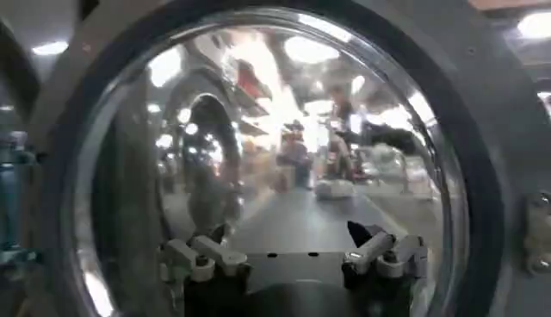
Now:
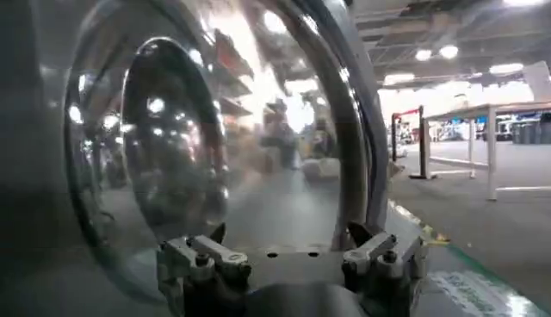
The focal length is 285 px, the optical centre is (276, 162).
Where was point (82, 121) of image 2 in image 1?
[162, 148]
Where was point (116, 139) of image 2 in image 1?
[177, 158]
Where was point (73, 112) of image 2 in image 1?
[159, 143]
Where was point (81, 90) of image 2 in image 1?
[163, 131]
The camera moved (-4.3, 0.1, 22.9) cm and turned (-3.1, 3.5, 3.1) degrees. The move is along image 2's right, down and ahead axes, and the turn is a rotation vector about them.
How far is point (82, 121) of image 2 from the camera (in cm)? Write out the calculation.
Same point in image 1: (162, 148)
Lens distortion: small
With the camera's turn undone = (162, 148) rotated by (3.1, -3.5, -3.1) degrees = (140, 139)
Disparity in x = 140 - 82 = 58 px
Pixels from centre = 140 - 276 = -136 px
Depth = (focal length * move right - pixels from centre * move ahead) / disparity = (285 * (-4.3) - (-136) * 22.9) / 58 = (-1225.5 - (-3114.4)) / 58 = 1888.9 / 58 = 32.6 cm
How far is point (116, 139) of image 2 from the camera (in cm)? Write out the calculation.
Same point in image 1: (177, 158)
Lens distortion: small
With the camera's turn undone = (177, 158) rotated by (3.1, -3.5, -3.1) degrees = (156, 148)
Disparity in x = 156 - 116 = 40 px
Pixels from centre = 156 - 276 = -120 px
Depth = (focal length * move right - pixels from centre * move ahead) / disparity = (285 * (-4.3) - (-120) * 22.9) / 40 = (-1225.5 - (-2748)) / 40 = 1522.5 / 40 = 38.1 cm
